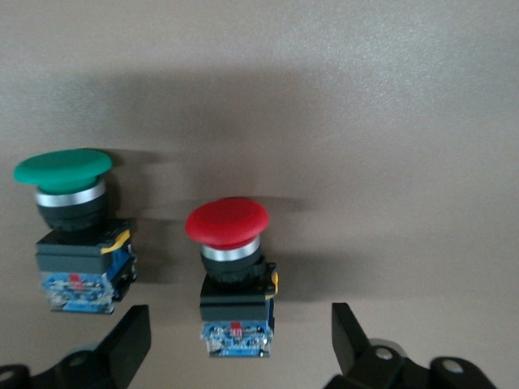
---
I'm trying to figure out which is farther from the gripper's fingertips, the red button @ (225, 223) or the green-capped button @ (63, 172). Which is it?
the green-capped button

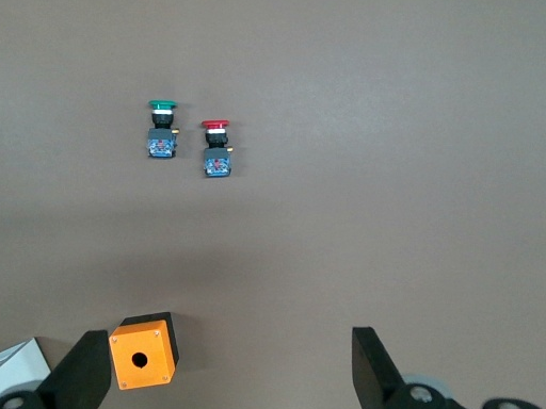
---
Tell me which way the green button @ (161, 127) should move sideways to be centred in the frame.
right

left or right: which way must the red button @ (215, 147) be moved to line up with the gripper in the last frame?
right

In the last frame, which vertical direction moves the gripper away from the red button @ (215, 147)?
down

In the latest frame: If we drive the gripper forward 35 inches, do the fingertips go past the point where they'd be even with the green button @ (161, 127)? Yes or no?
yes

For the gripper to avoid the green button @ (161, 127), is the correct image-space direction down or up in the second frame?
down

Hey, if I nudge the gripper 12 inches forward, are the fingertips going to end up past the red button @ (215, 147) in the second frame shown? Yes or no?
no

